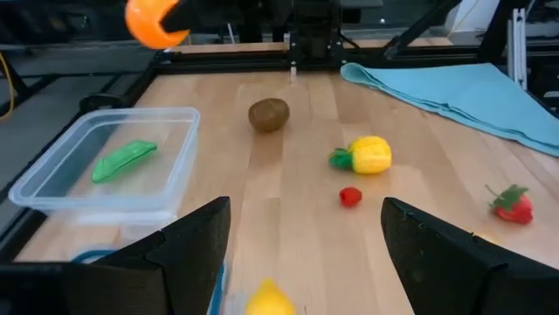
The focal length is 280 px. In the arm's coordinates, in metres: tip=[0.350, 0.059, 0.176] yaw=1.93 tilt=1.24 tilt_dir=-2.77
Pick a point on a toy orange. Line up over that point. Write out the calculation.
Toy orange: pixel (146, 23)
Going straight down, the gripper lands: below the picture
Gap right in the picture ≈ -0.133 m
Gap up in the picture ≈ 0.204 m
Picture right, in the arm's axes = (cos(yaw), sin(yaw)) = (cos(1.93), sin(1.93)) = (-0.352, 0.936)
Picture up, in the arm's axes = (-sin(yaw), cos(yaw)) = (-0.936, -0.352)
Move = gap right × picture right + gap up × picture up = -0.133 × (-0.352, 0.936) + 0.204 × (-0.936, -0.352) = (-0.144, -0.196) m
Goal = tip + move = (0.350, 0.059) + (-0.144, -0.196) = (0.206, -0.137) m
Distance to move = √((-0.144)² + (-0.196)²) = 0.243 m
Lined up before moving (within 0.02 m)? 0.243 ≥ 0.02, so no
